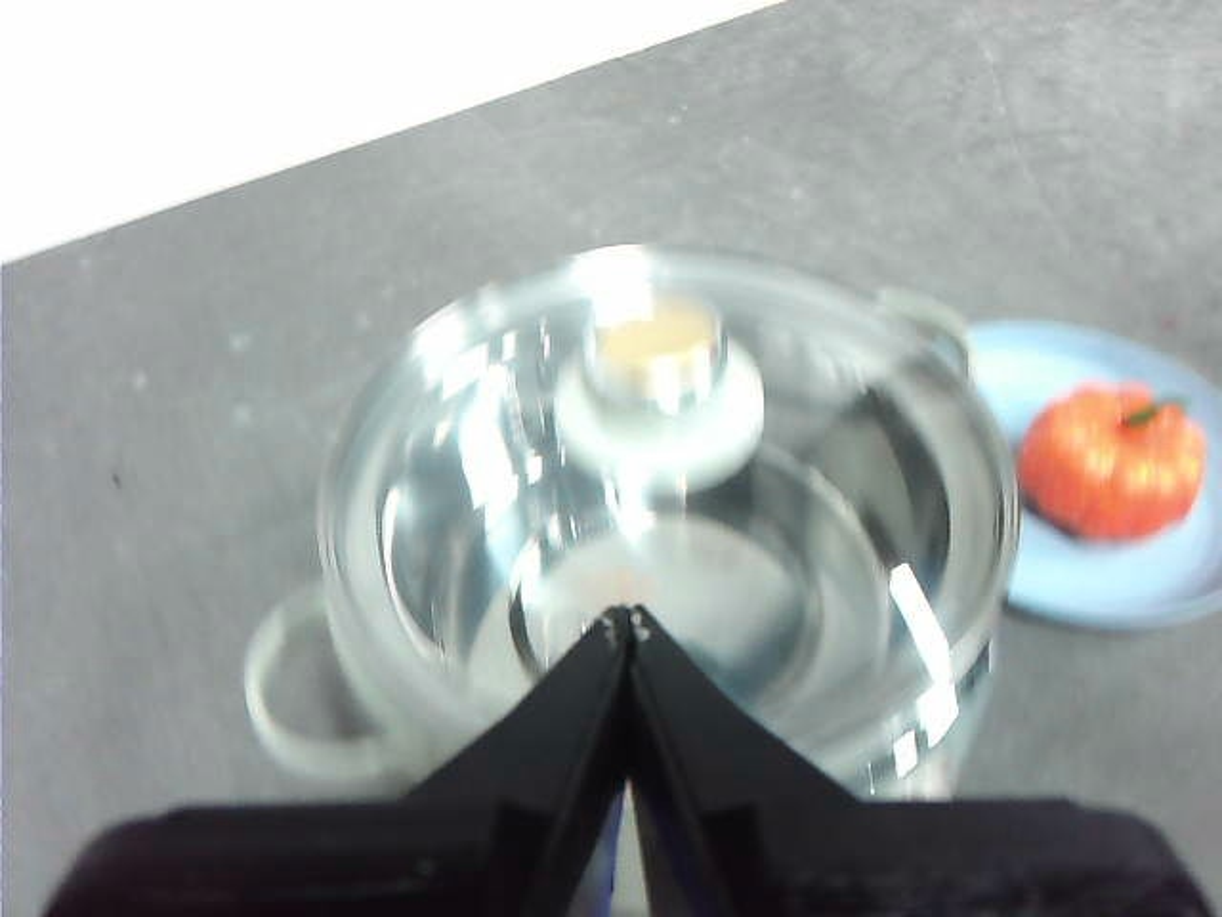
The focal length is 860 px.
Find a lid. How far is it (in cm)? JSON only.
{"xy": [711, 440], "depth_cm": 26.9}
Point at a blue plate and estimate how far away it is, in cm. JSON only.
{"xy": [1156, 581], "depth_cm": 41.0}
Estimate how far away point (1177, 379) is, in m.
0.48
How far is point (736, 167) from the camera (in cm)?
68.2
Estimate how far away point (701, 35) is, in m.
0.84
